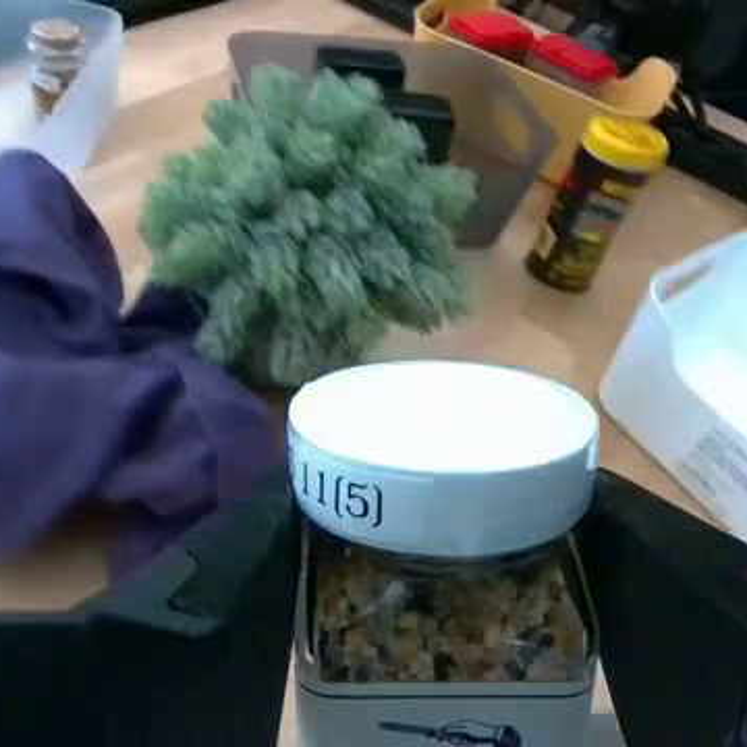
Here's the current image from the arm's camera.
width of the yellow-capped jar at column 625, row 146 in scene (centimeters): 4
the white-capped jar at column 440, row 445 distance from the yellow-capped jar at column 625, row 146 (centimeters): 37
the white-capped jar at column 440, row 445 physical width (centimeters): 3
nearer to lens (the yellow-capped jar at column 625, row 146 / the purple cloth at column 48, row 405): purple cloth
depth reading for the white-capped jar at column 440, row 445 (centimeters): 8
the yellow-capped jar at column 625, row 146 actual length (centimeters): 12
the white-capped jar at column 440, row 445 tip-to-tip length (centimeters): 5
